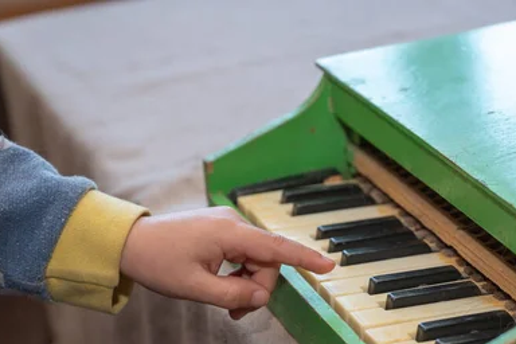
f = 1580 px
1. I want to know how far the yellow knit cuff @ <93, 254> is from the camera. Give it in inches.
Approximately 33.2 inches.
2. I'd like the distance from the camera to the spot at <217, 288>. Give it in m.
Close to 0.828 meters.
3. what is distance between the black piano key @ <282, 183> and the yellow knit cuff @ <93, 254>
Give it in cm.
That's roughly 16.1 centimeters.
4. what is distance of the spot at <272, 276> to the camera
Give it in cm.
85.1 centimeters.
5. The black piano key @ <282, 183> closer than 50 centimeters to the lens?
No
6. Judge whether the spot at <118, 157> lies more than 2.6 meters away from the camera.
No
